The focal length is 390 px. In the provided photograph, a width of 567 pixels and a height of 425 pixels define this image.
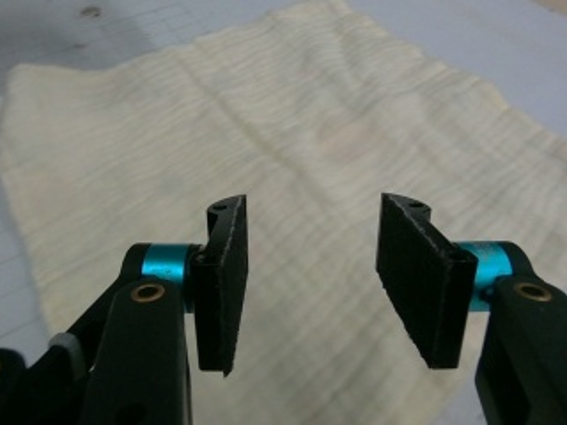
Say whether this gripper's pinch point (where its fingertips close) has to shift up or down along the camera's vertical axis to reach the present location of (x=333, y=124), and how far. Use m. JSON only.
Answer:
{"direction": "up", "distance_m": 0.062}

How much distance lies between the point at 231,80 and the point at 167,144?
0.073 metres

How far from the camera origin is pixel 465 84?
0.887 ft

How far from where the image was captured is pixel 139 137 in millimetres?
238

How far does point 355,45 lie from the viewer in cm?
30.0

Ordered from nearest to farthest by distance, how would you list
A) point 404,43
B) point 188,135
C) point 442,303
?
point 442,303, point 188,135, point 404,43

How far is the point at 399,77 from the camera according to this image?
0.275 meters

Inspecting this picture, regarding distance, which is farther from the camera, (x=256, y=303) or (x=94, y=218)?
(x=94, y=218)

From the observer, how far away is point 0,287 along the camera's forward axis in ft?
0.584

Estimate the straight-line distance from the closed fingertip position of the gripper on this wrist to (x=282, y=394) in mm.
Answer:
76

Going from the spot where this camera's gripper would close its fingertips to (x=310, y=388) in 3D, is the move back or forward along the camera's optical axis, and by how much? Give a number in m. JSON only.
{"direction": "forward", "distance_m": 0.040}

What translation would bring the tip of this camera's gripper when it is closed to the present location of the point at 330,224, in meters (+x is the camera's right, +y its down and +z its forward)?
(0.018, 0.000, 0.087)

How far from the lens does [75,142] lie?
0.773 feet

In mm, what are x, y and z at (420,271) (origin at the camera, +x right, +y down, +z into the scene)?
(29, 13, 84)

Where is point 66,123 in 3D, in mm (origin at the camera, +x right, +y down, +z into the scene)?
(-142, -58, 247)

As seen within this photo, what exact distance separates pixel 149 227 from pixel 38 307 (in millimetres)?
61

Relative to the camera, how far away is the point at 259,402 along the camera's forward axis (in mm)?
149

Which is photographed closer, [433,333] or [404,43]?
[433,333]

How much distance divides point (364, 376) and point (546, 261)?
108 millimetres

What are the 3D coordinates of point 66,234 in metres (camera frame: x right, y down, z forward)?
(-0.112, 0.011, 0.196)

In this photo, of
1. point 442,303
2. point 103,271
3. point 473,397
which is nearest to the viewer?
point 442,303

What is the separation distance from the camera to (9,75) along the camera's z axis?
0.278 m

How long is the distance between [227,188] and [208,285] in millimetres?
145

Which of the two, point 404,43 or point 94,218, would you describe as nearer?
point 94,218

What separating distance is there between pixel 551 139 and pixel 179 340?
263 mm

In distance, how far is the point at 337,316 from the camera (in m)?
0.171

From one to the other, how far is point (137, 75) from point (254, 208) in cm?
15.1
